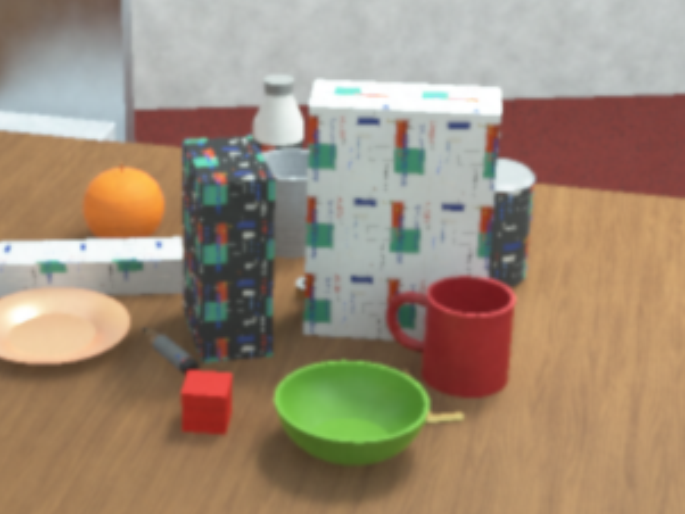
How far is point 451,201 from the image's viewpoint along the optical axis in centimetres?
132.3

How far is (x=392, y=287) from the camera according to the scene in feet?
4.474

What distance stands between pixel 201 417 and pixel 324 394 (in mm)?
104

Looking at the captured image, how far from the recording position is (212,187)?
1267 mm

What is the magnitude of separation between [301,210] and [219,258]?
0.220 m

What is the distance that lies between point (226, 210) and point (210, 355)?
0.456 feet

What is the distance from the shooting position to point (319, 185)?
1326mm

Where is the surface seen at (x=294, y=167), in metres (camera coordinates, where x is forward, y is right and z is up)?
(1.552, -0.048, 0.091)

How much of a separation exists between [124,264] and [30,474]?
30.5cm

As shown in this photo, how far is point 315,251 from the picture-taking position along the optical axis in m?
1.354

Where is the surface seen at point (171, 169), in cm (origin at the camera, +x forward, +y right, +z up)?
(172.3, -19.2, 9.9)

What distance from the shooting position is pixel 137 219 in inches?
59.19

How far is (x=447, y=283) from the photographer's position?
133.0cm

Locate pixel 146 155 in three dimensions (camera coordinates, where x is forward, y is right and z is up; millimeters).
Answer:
(1757, -225, 117)

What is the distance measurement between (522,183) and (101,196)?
1.333 feet

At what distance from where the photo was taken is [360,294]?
4.491ft

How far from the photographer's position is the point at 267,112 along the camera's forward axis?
154.9 cm
